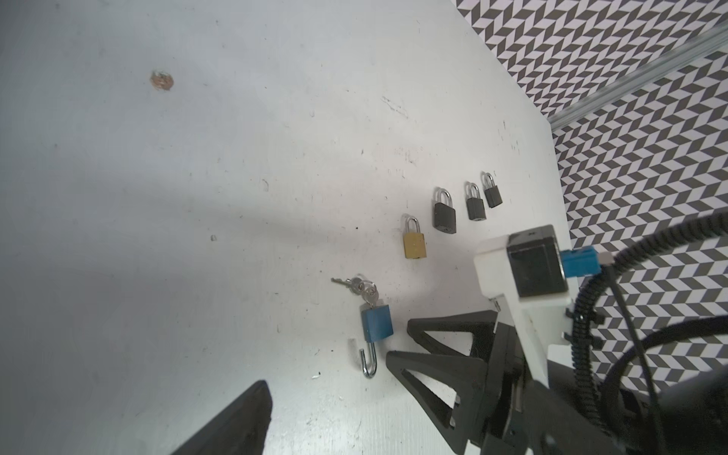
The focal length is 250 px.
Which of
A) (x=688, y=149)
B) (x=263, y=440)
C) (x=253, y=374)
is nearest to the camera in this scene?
(x=263, y=440)

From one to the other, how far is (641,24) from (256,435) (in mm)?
859

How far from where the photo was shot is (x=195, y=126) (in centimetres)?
16.2

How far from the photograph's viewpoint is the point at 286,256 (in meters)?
0.18

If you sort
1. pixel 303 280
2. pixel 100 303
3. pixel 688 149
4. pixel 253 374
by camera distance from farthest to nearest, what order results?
1. pixel 688 149
2. pixel 303 280
3. pixel 253 374
4. pixel 100 303

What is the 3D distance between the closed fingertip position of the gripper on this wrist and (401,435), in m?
0.15

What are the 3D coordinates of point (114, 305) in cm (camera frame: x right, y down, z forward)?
(-13.6, 2.5, 12.4)

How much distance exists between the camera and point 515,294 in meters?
0.15

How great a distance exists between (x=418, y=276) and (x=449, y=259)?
0.198 feet

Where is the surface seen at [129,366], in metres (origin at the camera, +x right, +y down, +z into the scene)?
(-0.128, 0.052, 0.123)

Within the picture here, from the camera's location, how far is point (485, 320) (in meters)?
0.21

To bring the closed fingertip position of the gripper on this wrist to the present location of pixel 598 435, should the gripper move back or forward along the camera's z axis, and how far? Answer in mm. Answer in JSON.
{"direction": "back", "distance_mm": 17}

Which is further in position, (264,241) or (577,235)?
(577,235)

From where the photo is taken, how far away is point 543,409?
76 mm

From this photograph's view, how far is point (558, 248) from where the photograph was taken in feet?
0.45

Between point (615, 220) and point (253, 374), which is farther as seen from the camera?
point (615, 220)

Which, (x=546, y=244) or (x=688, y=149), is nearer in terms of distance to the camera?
(x=546, y=244)

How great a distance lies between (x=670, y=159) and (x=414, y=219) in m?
0.71

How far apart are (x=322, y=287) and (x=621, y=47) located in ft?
2.65

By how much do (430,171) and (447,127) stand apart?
93 millimetres

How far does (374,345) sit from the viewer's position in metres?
0.21

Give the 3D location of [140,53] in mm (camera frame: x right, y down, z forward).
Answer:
(-149, -108, 152)

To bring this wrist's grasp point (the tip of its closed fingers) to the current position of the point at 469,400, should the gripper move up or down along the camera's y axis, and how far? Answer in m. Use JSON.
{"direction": "down", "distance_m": 0.037}

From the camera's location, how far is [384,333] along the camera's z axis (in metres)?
0.21

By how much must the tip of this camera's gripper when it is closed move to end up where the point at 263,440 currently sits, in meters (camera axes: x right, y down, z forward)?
(-0.046, 0.013, -0.003)

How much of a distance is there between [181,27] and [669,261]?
868 mm

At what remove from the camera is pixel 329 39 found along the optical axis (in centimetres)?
25.4
